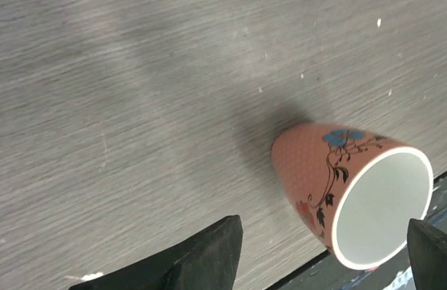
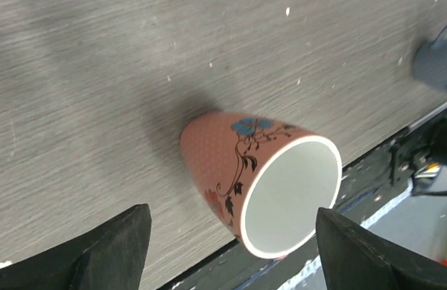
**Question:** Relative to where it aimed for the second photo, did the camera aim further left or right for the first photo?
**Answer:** left

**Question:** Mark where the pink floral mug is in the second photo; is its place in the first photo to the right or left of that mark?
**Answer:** right

